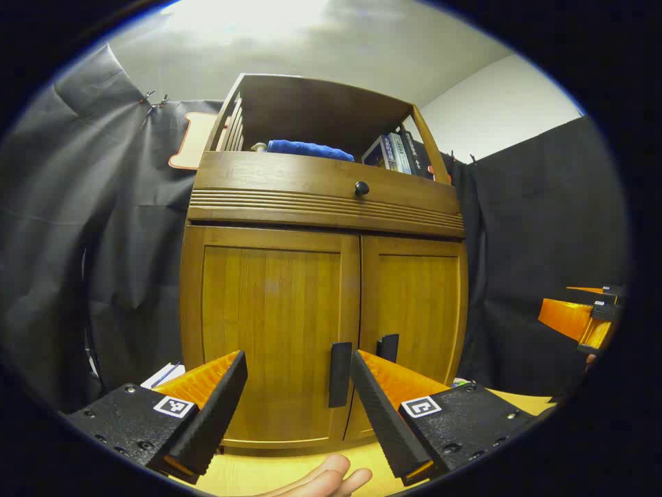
**Point to a round knob. (Use "none" if it's out of view.)**
(362, 188)

**Find the depth of the dark vertical handle seen at (339, 374). Use a full sentence. (Use "none" if it's out of view.)**
The dark vertical handle seen at (339, 374) sits 0.272 m from the camera.

**At which pixel can you see a blue cloth, and how far away, in m? (Use "none" if it's out of view.)**
(308, 149), 0.374 m

